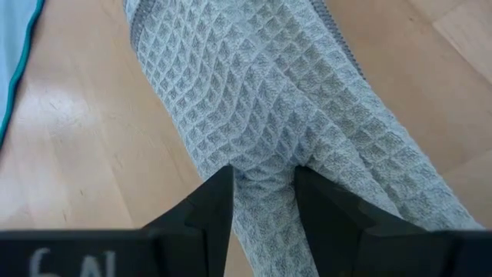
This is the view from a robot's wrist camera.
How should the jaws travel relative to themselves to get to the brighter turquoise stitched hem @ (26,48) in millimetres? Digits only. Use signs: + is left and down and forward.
(197, -54, 128)
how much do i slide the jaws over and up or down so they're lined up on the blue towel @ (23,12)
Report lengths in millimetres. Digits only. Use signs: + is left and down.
(206, -84)
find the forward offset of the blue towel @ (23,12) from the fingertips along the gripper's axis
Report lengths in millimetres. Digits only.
146
